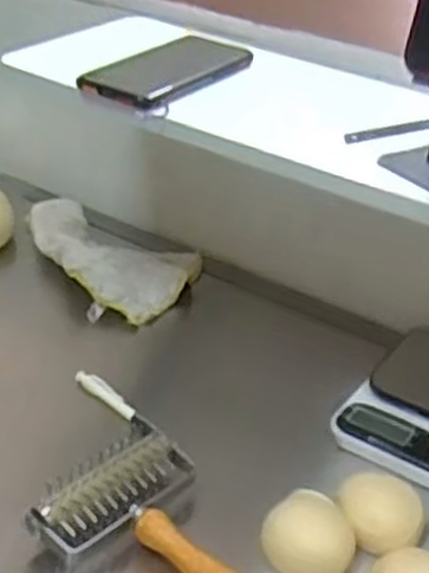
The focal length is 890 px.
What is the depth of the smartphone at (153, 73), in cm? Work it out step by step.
Edges: (75, 83), (253, 54)
True span parallel to the image plane ≈ 15.7 cm
Span in pixels = √((253 - 75)² + (83 - 54)²) = 180 px
Distance from the camera = focal length · true span / span in pixels = 890 · 15.7 / 180 = 77.6 cm
